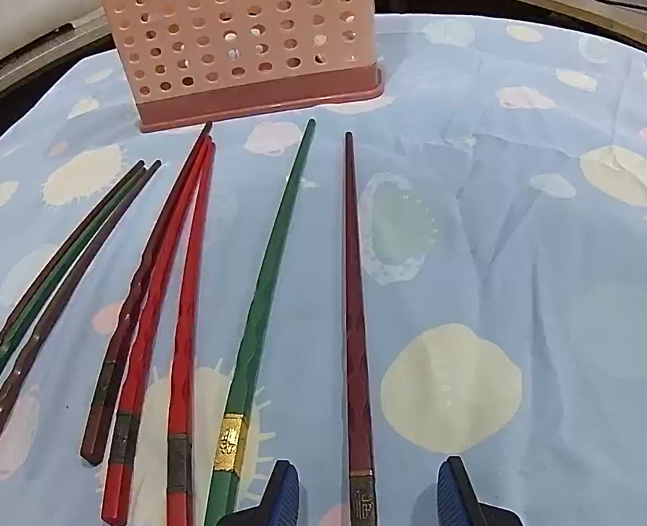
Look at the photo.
1. Distance from camera: which is greater, the spot at x=416, y=437 or the spot at x=343, y=266?
[A] the spot at x=343, y=266
[B] the spot at x=416, y=437
A
2. Tell me if the spot at x=7, y=208 is beyond 700 millimetres from the camera.
[A] No
[B] Yes
A
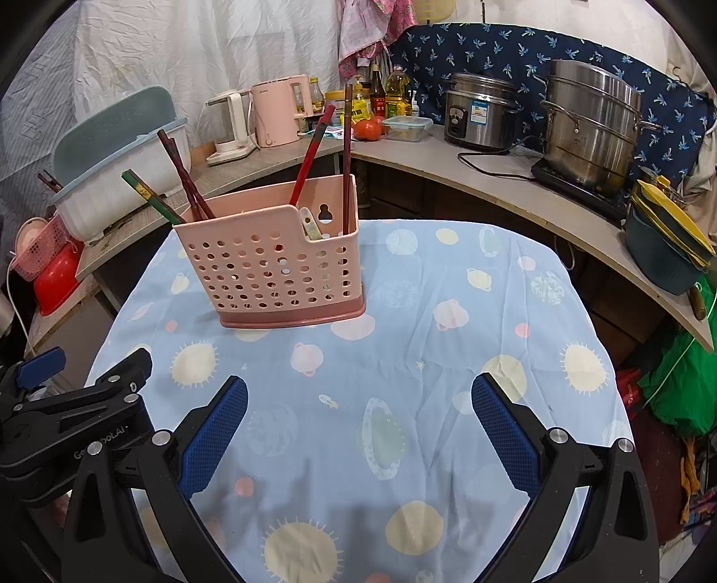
3. Distance from camera: which is greater, the spot at x=421, y=99 or the spot at x=438, y=515?
[A] the spot at x=438, y=515
[B] the spot at x=421, y=99
B
4. Tell me if the spot at x=361, y=449 is beyond 100 millimetres from the camera.
[A] Yes
[B] No
A
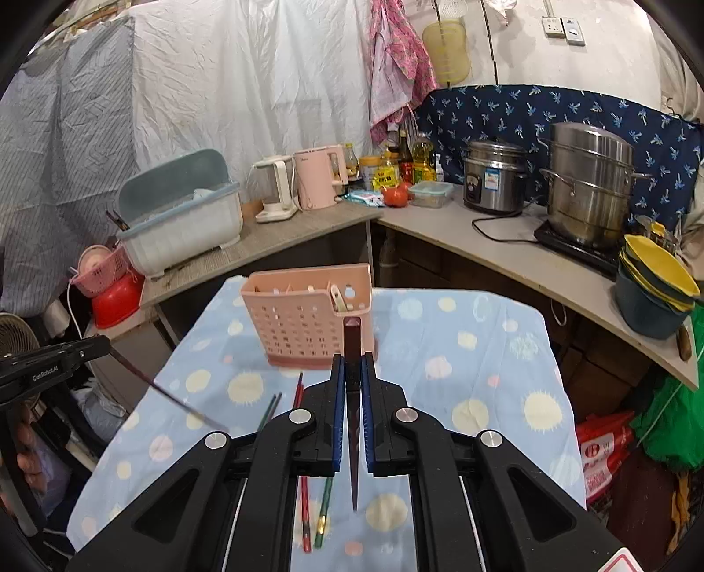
5. Distance from camera: which is greater, the spot at x=249, y=390 or the spot at x=551, y=383?
[A] the spot at x=249, y=390
[B] the spot at x=551, y=383
A
6. Tell me if the spot at x=383, y=301 is beyond 1300 millimetres from the camera.
[A] Yes
[B] No
B
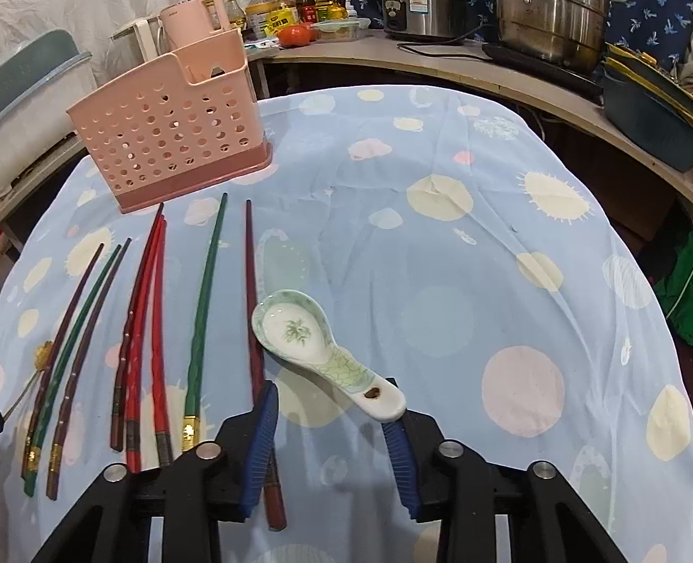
7. Distance from camera: which is greater, the spot at x=491, y=227 or the spot at x=514, y=115?
[A] the spot at x=491, y=227
[B] the spot at x=514, y=115
B
8. Tell me if the spot at x=247, y=258 is beyond 90 millimetres from the camera.
[A] No
[B] Yes
B
